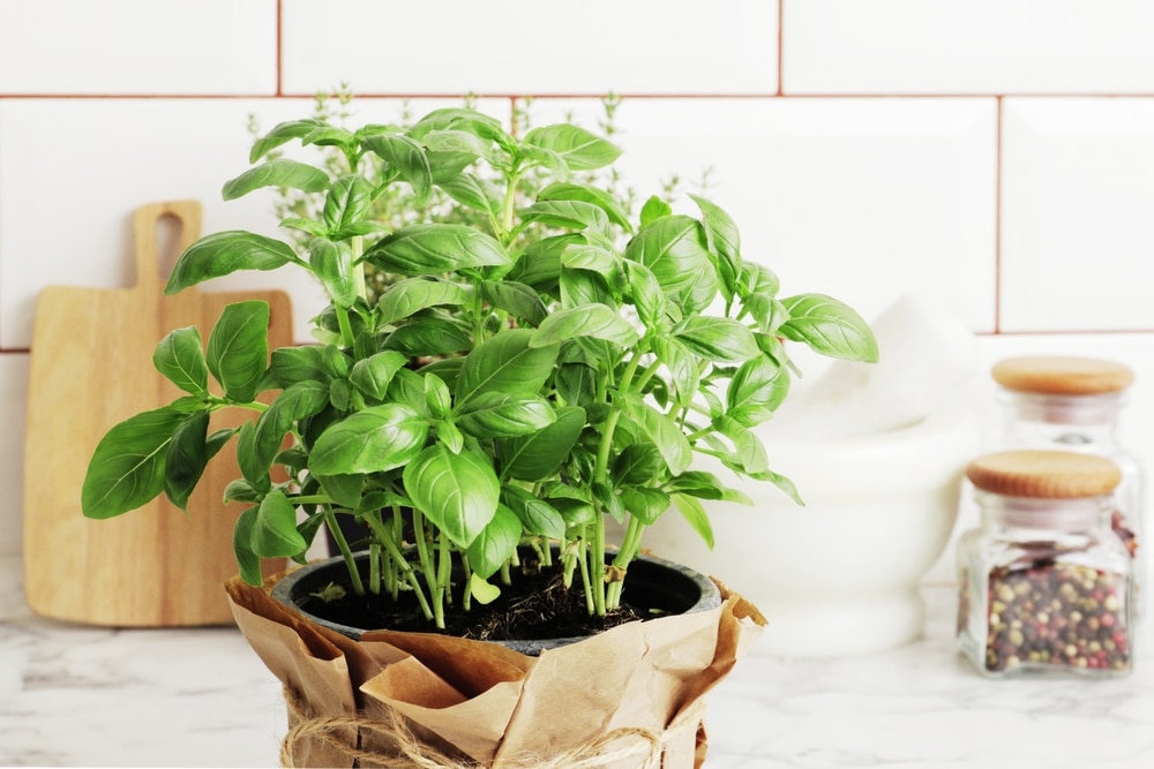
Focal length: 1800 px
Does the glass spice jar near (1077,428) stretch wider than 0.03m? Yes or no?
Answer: Yes.
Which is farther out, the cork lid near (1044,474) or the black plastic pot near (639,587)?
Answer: The cork lid.
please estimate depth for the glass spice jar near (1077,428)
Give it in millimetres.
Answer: 697mm.
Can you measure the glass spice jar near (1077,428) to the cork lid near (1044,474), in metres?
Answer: 0.080m.
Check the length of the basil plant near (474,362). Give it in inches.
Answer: 7.9in.
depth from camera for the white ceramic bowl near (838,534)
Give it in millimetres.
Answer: 633mm.
